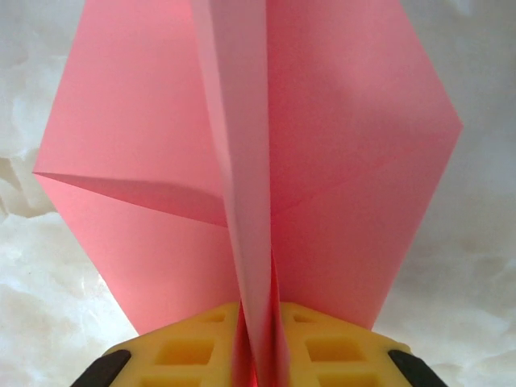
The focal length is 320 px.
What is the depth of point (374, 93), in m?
0.080
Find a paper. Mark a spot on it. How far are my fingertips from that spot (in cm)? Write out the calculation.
Where the fingertips would meet: at (260, 316), depth ≈ 9.3 cm
Paper: at (189, 156), depth ≈ 8.3 cm
Ahead = object depth - fingertip depth = 8.3 - 9.3 = -1.0 cm
Right of the fingertips ≈ -1.9 cm
Down from the fingertips ≈ -4.6 cm
Distance = √(ahead² + right² + down²) = √((-1.0)² + (-1.9)² + (-4.6)²) = 5.1 cm
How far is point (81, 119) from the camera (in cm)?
8.3
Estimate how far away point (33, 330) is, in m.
0.120
